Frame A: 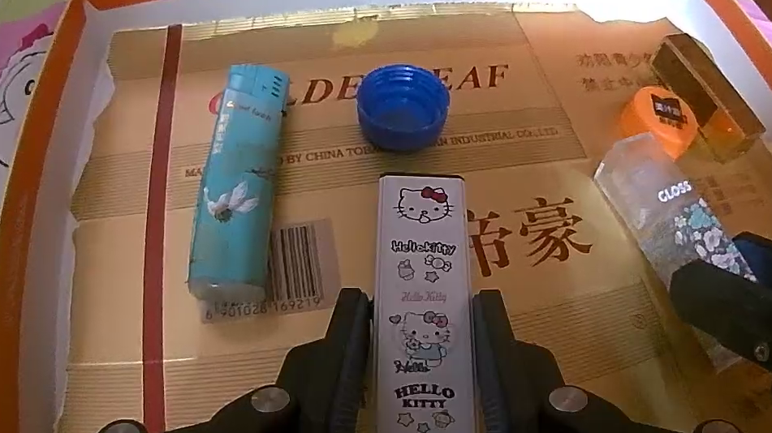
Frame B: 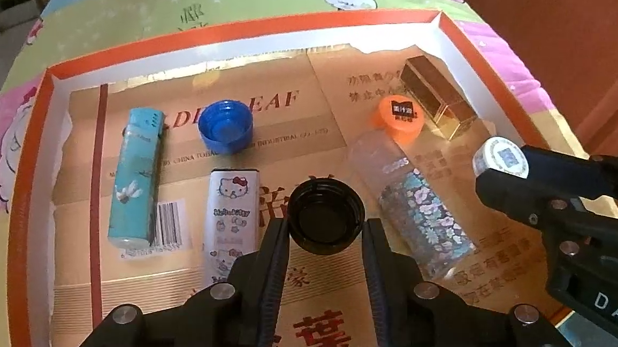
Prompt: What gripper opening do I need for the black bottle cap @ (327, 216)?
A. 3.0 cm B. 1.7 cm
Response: A.

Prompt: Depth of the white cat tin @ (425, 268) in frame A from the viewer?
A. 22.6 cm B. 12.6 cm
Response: B.

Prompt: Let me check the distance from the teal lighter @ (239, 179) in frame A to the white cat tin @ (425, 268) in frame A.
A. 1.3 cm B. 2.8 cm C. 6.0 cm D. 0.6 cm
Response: C.

